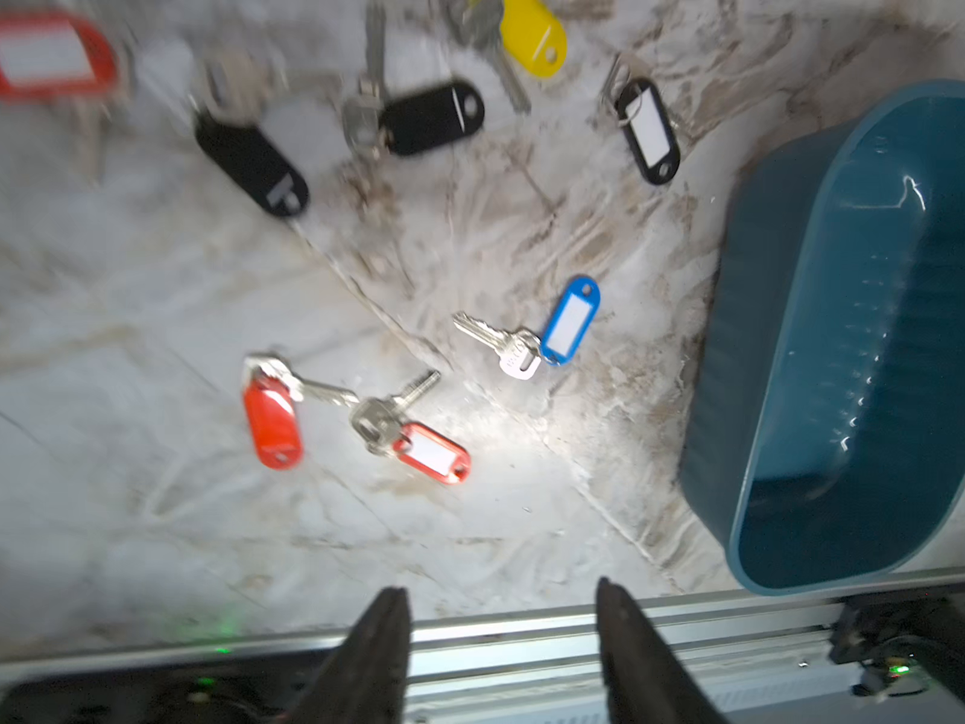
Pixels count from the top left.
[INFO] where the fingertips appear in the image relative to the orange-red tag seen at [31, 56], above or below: Below
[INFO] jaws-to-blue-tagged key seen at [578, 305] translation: 1.6 inches right, 0.8 inches up, 6.0 inches forward
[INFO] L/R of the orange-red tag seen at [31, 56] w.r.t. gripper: Left
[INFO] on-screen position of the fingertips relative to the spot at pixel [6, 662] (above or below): Above
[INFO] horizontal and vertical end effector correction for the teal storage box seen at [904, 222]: 9.6 inches right, 2.2 inches up
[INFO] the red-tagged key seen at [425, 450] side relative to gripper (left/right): Left
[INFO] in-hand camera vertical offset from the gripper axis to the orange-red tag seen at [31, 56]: 4.7 inches up
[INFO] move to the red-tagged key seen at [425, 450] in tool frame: 1.8 inches left, 2.0 inches down, 4.9 inches forward
